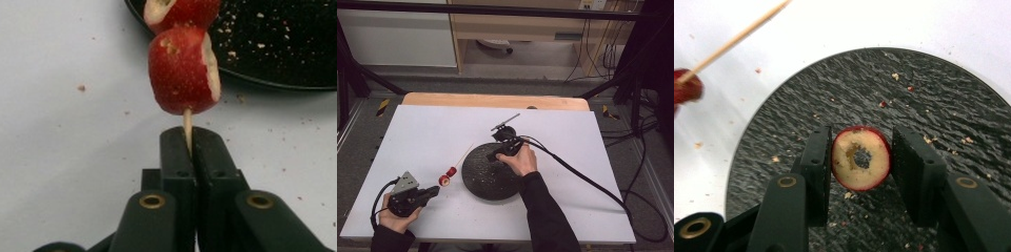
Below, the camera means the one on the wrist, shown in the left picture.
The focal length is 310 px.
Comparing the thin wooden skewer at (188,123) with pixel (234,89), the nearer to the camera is the thin wooden skewer at (188,123).
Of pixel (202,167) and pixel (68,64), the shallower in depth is pixel (202,167).
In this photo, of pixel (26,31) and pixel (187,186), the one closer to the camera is pixel (187,186).
